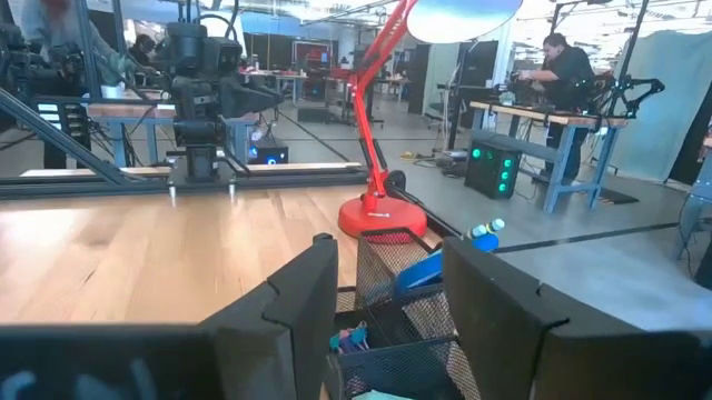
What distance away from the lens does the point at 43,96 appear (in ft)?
5.492

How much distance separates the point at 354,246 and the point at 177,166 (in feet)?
1.468

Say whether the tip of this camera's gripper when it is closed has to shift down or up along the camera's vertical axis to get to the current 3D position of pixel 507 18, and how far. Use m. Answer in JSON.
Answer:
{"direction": "up", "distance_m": 0.229}

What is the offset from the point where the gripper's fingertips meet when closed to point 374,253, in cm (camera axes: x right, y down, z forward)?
(0.5, 2.8, 21.1)

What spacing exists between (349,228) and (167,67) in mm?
390

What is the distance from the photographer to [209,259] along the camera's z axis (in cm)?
47.8

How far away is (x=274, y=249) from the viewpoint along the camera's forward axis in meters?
0.518

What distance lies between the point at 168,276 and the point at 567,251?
104.55 inches

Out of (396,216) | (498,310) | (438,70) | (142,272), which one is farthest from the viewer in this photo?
(438,70)

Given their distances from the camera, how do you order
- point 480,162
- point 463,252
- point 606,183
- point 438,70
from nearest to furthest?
point 463,252, point 480,162, point 606,183, point 438,70

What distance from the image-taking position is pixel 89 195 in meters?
0.648

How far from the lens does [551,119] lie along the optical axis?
2.989m

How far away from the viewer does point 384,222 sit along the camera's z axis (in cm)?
56.9

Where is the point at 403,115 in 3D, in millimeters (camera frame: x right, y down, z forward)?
(647, -1206, 5086)

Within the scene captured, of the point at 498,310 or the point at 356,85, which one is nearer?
the point at 498,310

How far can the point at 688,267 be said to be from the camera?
238.2cm

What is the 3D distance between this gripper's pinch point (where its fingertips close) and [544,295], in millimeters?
47

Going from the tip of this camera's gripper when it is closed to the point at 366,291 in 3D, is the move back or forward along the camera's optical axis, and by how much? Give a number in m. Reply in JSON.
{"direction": "forward", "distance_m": 0.241}

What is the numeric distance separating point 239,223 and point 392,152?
4.120 m

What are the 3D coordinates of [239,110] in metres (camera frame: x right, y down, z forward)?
(-0.178, -0.137, 0.549)

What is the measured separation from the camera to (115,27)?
201.8 centimetres

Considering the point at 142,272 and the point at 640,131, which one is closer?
the point at 142,272

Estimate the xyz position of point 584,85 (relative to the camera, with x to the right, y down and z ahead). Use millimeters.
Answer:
(1938, -989, 3061)

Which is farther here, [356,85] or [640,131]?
[640,131]

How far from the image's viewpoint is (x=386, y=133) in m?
4.998

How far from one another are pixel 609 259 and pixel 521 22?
277.8 centimetres

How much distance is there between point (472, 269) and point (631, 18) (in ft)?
15.126
